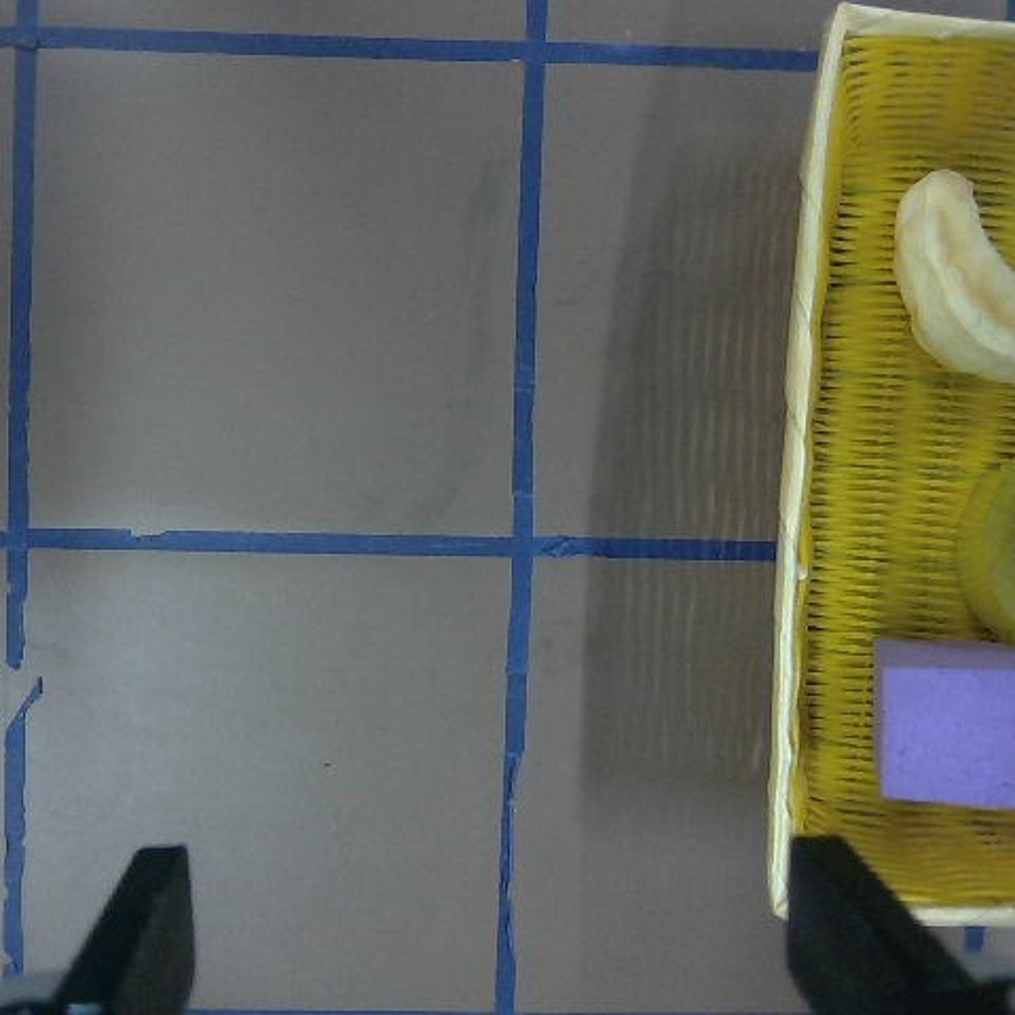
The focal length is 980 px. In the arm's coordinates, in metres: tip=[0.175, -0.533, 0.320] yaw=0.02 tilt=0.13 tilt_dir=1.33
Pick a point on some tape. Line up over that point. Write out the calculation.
Tape: at (1001, 586)
Where the gripper would land: (420, 644)
Offset right in the image ≈ 0.252 m
Offset up in the image ≈ 0.026 m
Image right, in the arm's axes = (cos(yaw), sin(yaw)) = (cos(0.02), sin(0.02)) = (1.000, 0.020)
Image up, in the arm's axes = (-sin(yaw), cos(yaw)) = (-0.020, 1.000)
Move = offset right * image right + offset up * image up = 0.252 * (1.000, 0.020) + 0.026 * (-0.020, 1.000) = (0.251, 0.031) m
New position = tip + move = (0.175, -0.533) + (0.251, 0.031) = (0.426, -0.502) m
Distance to move = sqrt(0.251^2 + 0.031^2) = 0.253 m
Lined up before moving (within 0.02 m)? 0.253 >= 0.02, so no
